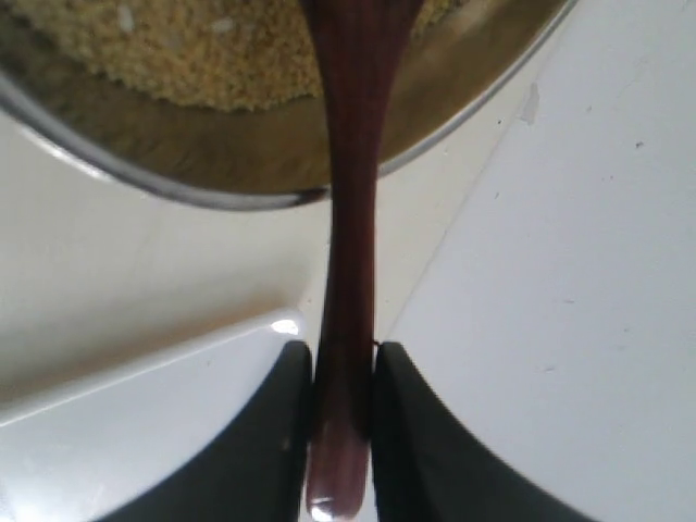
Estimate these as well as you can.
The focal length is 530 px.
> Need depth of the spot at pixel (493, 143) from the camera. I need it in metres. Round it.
~0.32 m
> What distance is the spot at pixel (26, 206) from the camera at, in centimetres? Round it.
~14 cm
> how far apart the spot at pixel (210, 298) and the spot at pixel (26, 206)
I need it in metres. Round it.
~0.10 m
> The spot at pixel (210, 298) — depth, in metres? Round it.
~0.22 m
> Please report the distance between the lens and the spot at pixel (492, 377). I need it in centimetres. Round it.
~38 cm
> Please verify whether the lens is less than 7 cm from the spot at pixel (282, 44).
No
